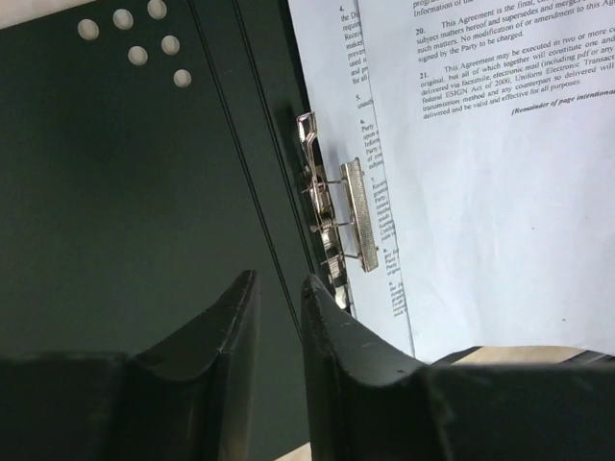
<question>How distant is the surface at (43, 136) from the surface at (289, 25)? Report lengths in inches.</question>
<answer>approximately 4.9 in</answer>
<question>How distant is the surface at (183, 160) from the surface at (457, 143)? Report lengths in inches.</question>
<answer>approximately 6.6 in</answer>
<question>How distant is the surface at (315, 262) from the surface at (298, 69)? Report lengths in inches.</question>
<answer>approximately 4.4 in</answer>
<question>Is the surface at (457, 143) set back farther from the camera than the surface at (43, 136)? (Y/N)</question>
<answer>Y</answer>
<question>Camera-to-surface at (346, 95) range? Report lengths in inches.</question>
<answer>approximately 8.7 in</answer>
<question>Order the surface at (315, 262) and the surface at (289, 25) by distance to the camera: which is closest?</question>
<answer>the surface at (289, 25)</answer>
